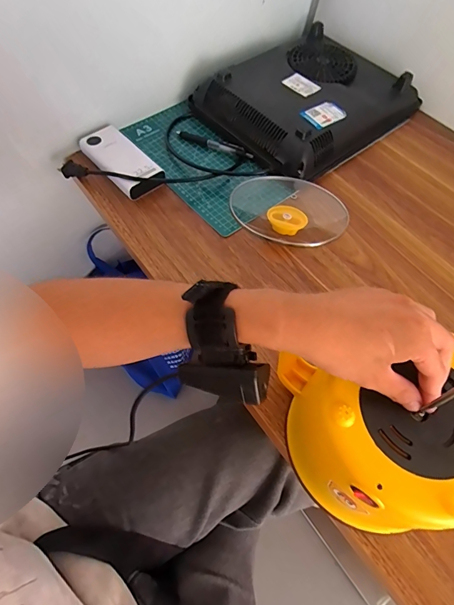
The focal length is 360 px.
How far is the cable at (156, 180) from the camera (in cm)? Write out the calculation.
Endpoints: (59, 170), (245, 152)
True span ≈ 30.4 cm
Apparent span = √((245 - 59)² + (170 - 152)²) = 187 px
Depth = focal length × true span / apparent span = 360 × 30.4 / 187 = 58.5 cm
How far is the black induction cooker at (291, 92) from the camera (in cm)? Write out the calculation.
Endpoints: (257, 163), (410, 72)
True span ≈ 32.2 cm
Apparent span = √((410 - 257)² + (163 - 72)²) = 178 px
Depth = focal length × true span / apparent span = 360 × 32.2 / 178 = 65.1 cm
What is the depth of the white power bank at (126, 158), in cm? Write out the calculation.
Endpoints: (92, 132), (153, 190)
True span ≈ 13.3 cm
Apparent span = √((153 - 92)² + (190 - 132)²) = 84 px
Depth = focal length × true span / apparent span = 360 × 13.3 / 84 = 57.0 cm
